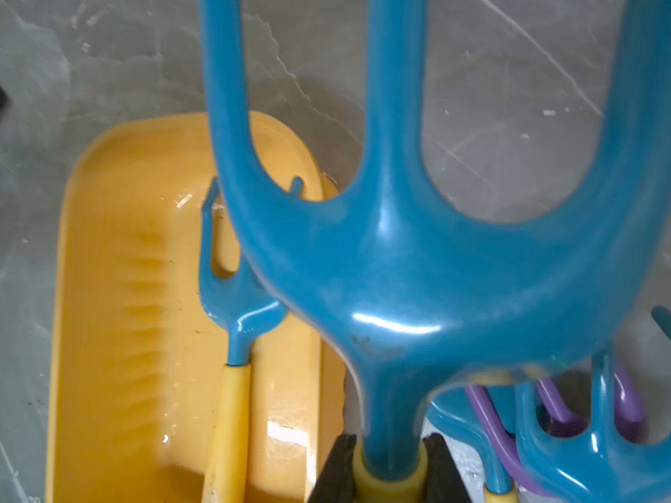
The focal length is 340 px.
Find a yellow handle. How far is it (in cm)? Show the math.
Position in the image: (223, 491)
Endpoints: (210, 454), (246, 459)
Size in the image = √((246 − 210)² + (459 − 454)²) = 36 px
Physical size ≈ 2.2 cm
Distance from the camera = focal length × physical size ÷ size in the image = 340 × 2.2 ÷ 36 = 20.8 cm
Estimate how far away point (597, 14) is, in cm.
19.0
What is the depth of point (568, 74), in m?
0.193
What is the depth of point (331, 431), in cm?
17.9
